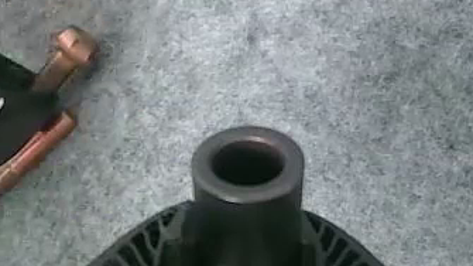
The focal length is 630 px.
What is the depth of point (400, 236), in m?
0.206
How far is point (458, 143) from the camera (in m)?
0.207
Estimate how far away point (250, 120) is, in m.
0.231
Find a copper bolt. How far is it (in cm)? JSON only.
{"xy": [75, 45], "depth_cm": 24.3}
